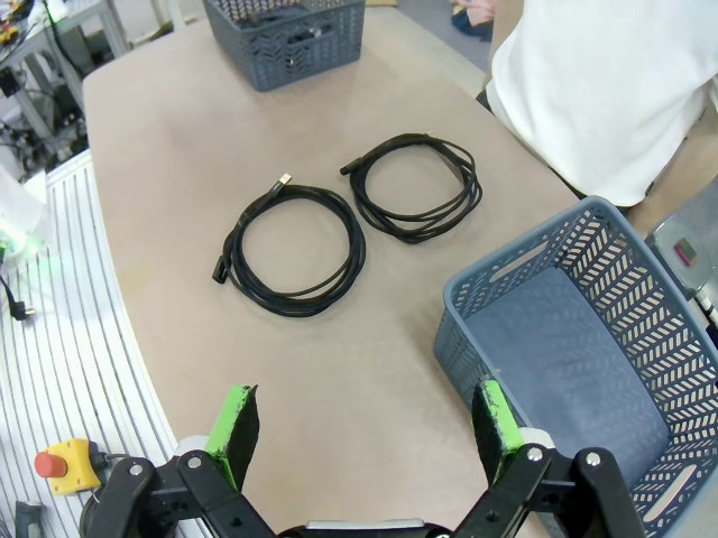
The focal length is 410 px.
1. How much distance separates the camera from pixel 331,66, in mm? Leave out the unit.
637
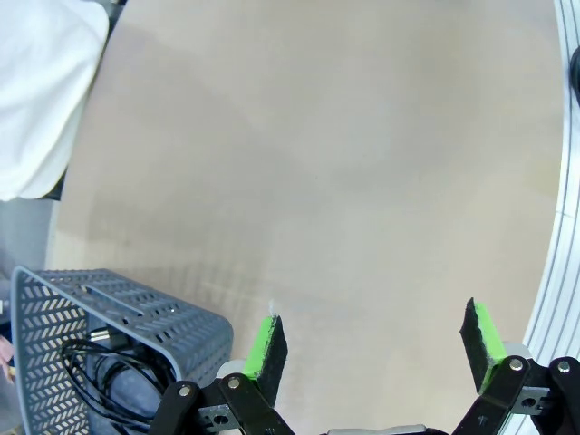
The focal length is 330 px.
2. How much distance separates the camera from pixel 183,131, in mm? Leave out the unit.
347
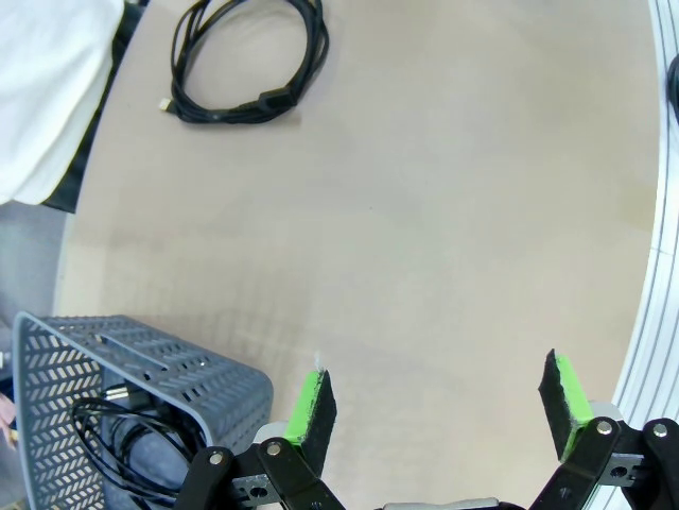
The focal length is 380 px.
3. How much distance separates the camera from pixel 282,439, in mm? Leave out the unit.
93
